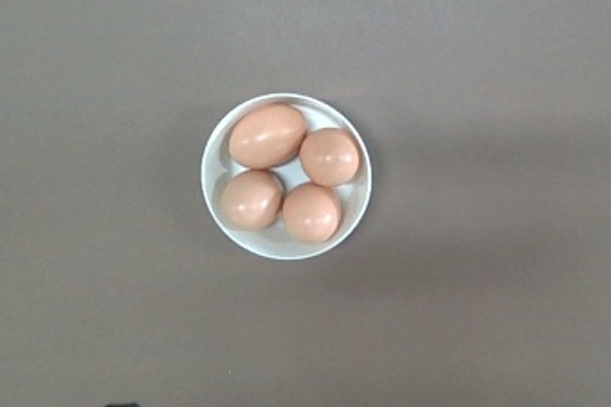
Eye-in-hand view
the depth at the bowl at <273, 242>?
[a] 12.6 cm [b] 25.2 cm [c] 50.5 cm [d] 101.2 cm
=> [c] 50.5 cm
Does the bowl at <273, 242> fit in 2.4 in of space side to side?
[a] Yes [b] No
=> [b] No
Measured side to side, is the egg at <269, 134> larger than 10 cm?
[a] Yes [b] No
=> [b] No
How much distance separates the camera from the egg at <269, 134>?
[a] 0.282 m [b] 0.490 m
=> [b] 0.490 m
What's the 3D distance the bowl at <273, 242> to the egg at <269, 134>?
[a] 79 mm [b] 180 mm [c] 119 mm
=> [a] 79 mm
